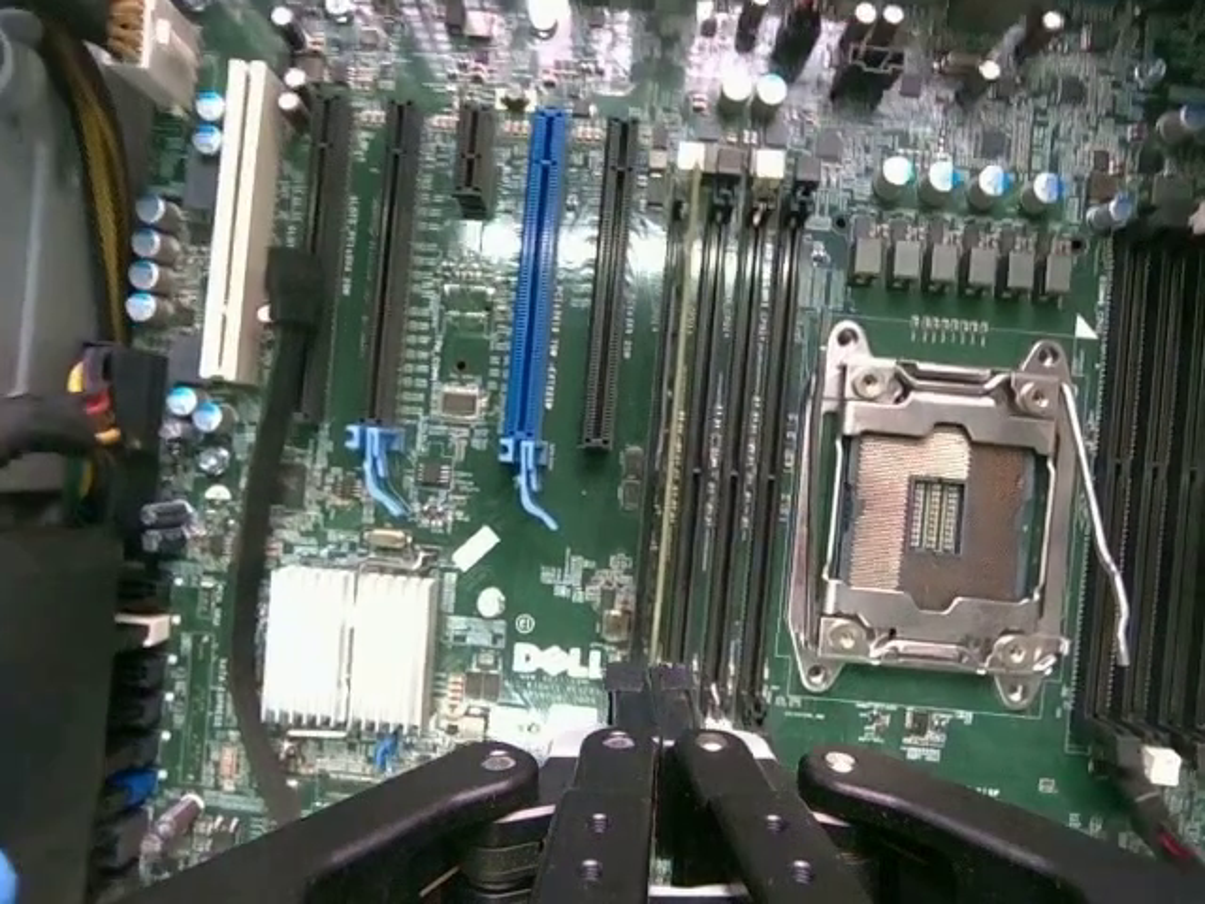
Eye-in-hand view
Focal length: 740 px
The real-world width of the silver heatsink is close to 5cm.
